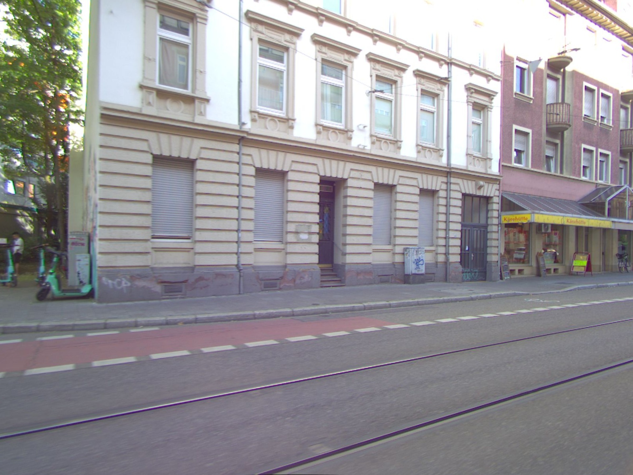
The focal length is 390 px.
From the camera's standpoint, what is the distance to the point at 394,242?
14.4m

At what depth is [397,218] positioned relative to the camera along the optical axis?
47.5 feet

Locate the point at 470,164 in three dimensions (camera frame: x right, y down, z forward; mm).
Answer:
(6331, -2897, 16528)

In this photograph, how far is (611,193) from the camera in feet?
78.4

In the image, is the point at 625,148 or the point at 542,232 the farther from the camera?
the point at 625,148

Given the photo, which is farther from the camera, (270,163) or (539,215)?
(539,215)

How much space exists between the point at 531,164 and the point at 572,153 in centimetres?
404

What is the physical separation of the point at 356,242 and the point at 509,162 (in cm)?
935

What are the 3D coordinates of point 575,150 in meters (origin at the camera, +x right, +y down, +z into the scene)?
(13.82, -4.47, 21.63)

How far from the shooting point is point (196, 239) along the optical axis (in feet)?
33.8

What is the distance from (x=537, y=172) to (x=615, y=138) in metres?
9.01

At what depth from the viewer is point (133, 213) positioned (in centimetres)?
939

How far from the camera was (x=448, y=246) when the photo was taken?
52.1ft

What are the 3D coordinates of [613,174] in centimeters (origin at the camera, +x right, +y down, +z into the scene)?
(1751, -357, 2410)

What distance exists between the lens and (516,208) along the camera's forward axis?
1693 centimetres

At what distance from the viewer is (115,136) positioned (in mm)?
9160

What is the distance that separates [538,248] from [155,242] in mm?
18025

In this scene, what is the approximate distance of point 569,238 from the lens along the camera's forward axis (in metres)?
21.4

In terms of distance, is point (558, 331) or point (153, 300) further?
point (153, 300)

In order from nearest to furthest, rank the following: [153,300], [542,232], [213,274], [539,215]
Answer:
[153,300] → [213,274] → [539,215] → [542,232]

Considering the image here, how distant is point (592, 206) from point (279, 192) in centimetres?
1969

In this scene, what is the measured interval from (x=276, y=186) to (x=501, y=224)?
11.3 m

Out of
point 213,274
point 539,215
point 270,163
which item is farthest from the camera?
point 539,215
